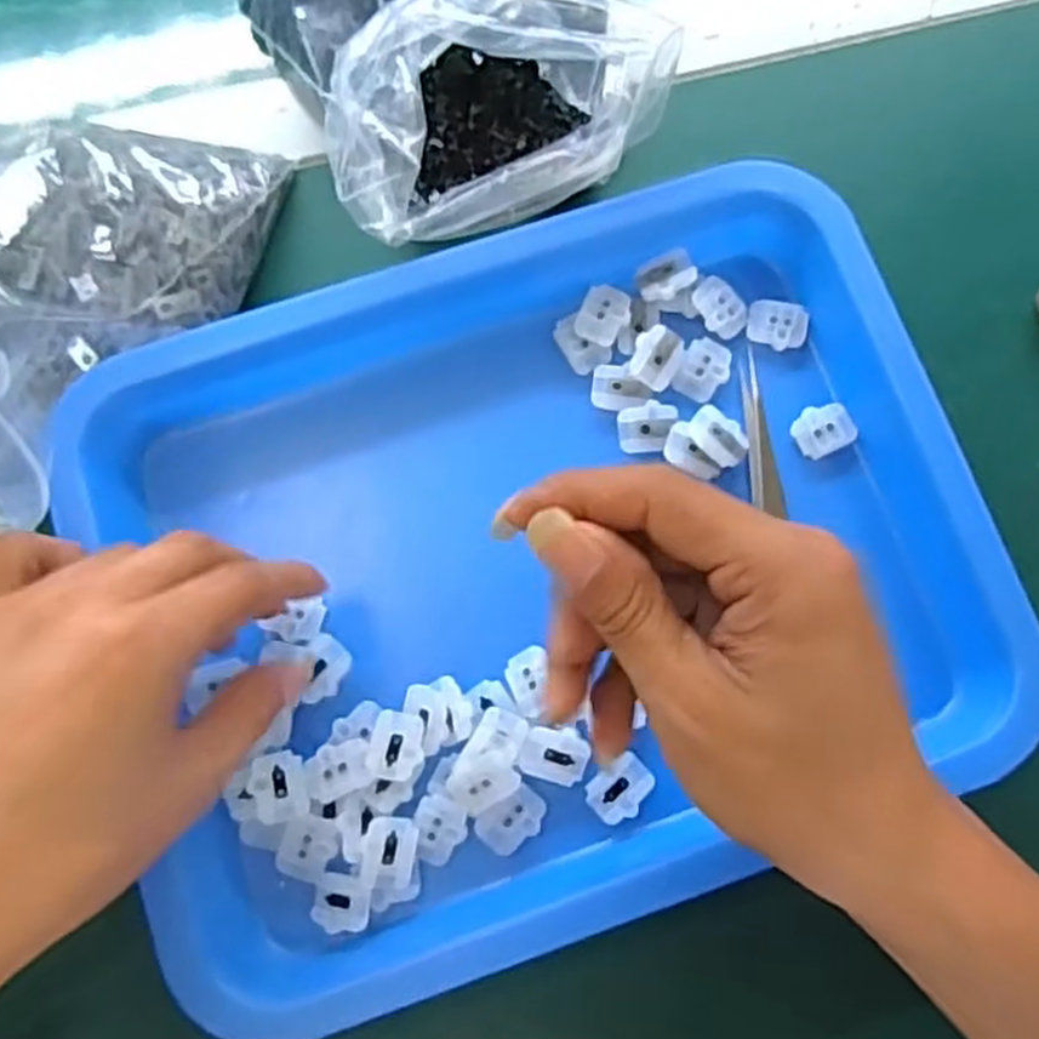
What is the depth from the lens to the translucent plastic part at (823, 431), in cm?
33.7
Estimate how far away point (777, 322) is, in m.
0.34
